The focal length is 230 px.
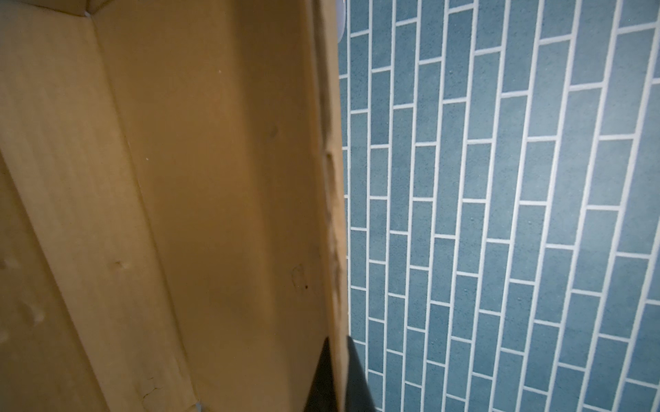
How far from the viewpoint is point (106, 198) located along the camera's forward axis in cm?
15.1

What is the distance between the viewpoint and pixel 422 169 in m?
0.424

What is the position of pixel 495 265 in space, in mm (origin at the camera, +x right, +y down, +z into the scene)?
(278, 81, 406)

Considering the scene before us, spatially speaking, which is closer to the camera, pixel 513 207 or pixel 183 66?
pixel 183 66

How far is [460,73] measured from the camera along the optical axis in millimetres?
378

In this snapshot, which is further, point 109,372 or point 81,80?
point 109,372

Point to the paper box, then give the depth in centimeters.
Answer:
[179, 179], 13.7 centimeters

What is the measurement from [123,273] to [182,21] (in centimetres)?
15.4

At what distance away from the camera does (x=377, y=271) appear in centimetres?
49.0

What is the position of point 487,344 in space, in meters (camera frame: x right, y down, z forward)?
(0.283, 0.225, 0.433)

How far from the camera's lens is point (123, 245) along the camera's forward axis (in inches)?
6.29

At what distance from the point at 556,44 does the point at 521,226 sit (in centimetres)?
24.9

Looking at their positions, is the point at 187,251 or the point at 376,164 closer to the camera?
the point at 187,251

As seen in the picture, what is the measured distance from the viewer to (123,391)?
167 mm

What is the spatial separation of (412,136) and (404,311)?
32.6 cm

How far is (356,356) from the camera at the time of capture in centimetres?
8.2

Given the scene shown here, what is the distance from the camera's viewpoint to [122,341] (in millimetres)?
165

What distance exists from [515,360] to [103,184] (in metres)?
0.607
